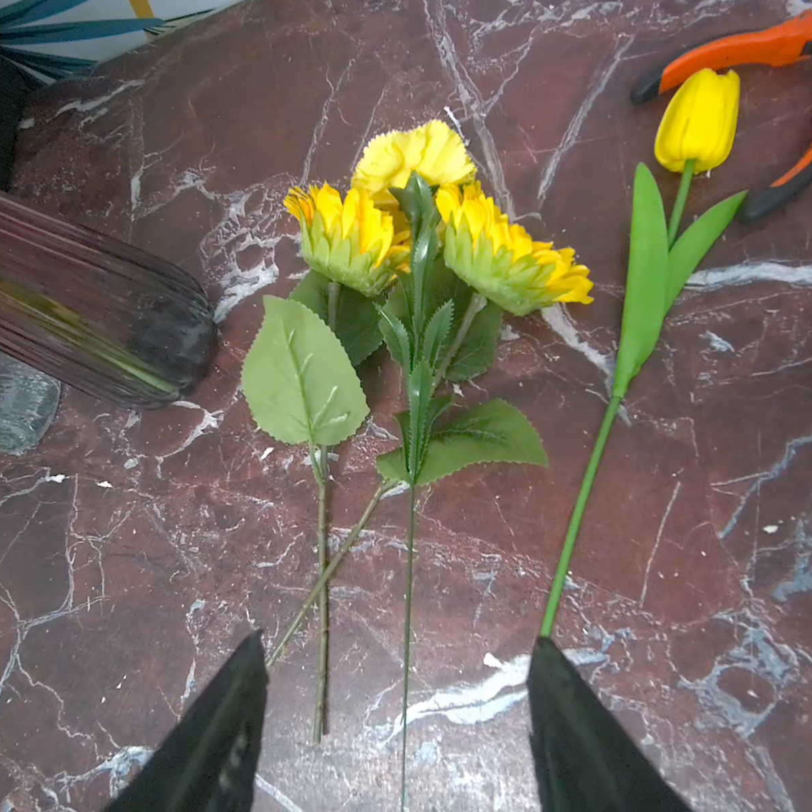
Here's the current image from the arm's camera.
What's the left-right and up-down distance between where the gripper is pointing and the pliers? Measure in cm. Reply in plain English. Roughly 20.6 cm to the right and 13.8 cm up.
How far forward until the jaws are level with the pliers? Measure in cm. Reply in plain English. Approx. 24.0 cm.
